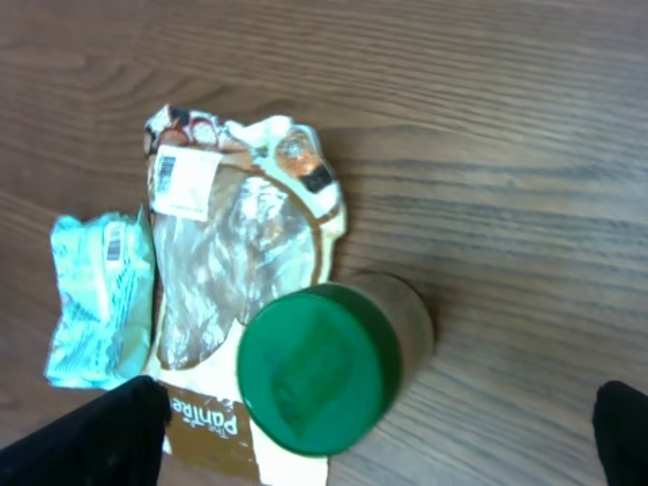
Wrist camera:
TCP to the printed black barcode near (166, 166) along tool axis	181 mm.
lateral gap from the gripper to the crinkled mint-green plastic packet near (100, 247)	Left 195 mm.
the printed black barcode near (166, 166) offset from gripper (L/R)	Left 133 mm.
